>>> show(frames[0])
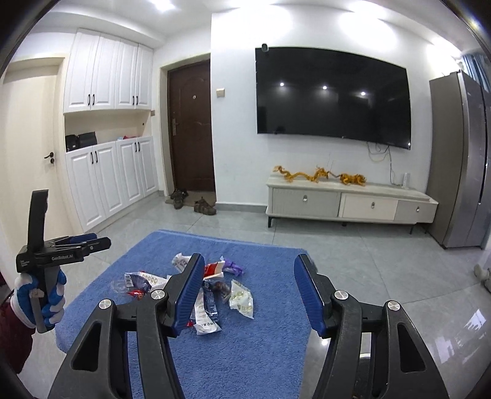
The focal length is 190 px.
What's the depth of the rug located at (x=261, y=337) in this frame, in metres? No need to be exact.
0.3 metres.

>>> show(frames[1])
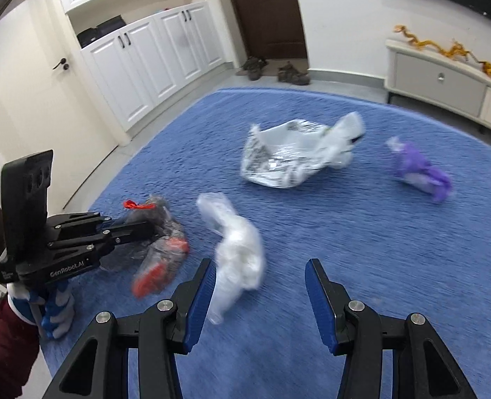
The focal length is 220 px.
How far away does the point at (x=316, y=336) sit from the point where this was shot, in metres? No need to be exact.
0.1 metres.

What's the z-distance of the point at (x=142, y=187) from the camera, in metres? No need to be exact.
0.3 metres.

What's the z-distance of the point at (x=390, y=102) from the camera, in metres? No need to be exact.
1.0 metres.

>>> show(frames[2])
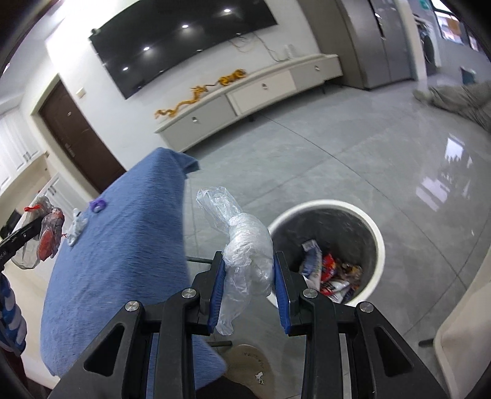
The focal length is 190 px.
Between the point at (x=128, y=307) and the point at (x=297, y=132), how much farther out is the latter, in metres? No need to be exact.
1.1 metres.

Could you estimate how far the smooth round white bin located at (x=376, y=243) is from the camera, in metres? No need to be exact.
0.3 metres.

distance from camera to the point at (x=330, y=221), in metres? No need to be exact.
0.4 metres.

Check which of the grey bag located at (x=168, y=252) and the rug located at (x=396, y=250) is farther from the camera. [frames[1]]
The grey bag.

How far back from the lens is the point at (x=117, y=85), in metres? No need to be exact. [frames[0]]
1.5 metres.

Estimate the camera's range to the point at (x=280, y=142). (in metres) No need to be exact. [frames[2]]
1.2 metres.

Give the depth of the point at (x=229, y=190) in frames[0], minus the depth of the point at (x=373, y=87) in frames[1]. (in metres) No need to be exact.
0.8 metres.

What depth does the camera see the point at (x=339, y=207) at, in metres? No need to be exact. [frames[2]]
0.4 metres.

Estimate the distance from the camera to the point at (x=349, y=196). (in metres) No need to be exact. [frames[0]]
1.5 metres.

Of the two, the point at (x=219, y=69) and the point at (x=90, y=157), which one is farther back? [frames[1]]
The point at (x=219, y=69).

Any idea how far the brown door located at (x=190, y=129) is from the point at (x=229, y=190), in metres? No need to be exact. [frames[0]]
1.2 metres.

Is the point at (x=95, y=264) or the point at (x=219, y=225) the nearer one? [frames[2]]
The point at (x=219, y=225).

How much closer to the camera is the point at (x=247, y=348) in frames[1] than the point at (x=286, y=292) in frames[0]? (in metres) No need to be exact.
0.3 metres.

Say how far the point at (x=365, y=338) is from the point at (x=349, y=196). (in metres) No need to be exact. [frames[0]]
1.1 metres.

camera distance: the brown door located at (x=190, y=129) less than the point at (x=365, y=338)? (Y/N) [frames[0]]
N.

